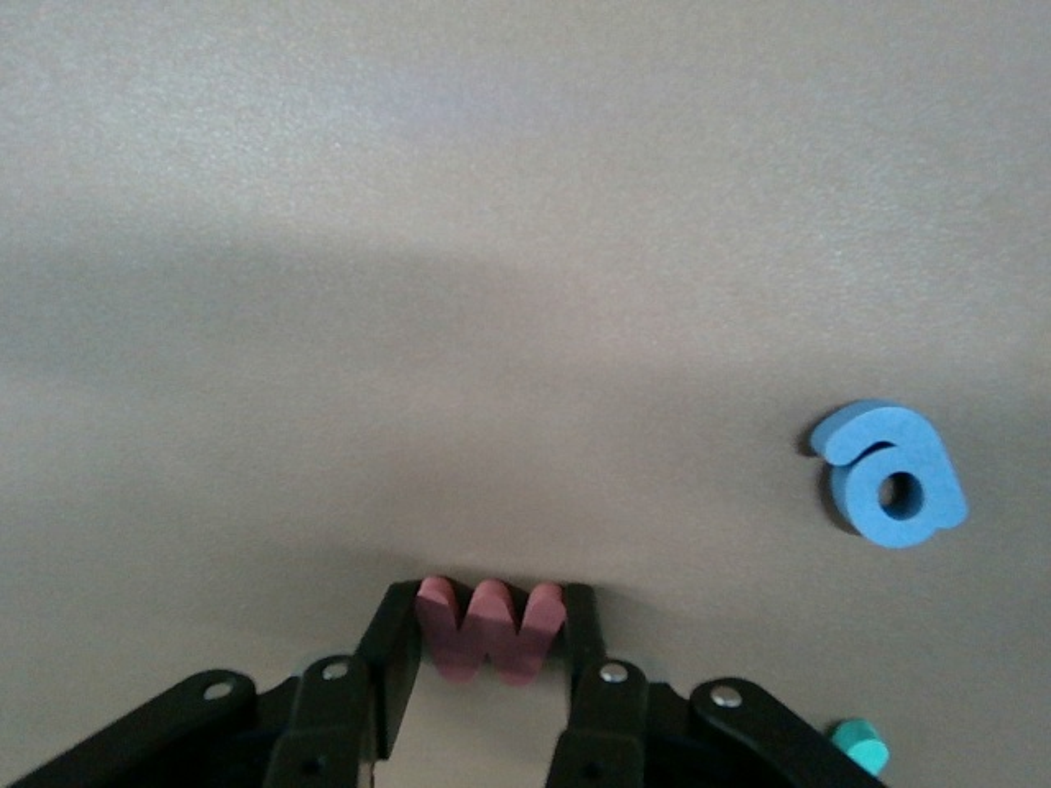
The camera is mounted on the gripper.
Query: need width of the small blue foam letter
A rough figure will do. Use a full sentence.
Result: The real-world width of the small blue foam letter is close to 25 mm.
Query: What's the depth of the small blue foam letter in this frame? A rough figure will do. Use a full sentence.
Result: From where the picture was taken, the small blue foam letter is about 137 mm away.
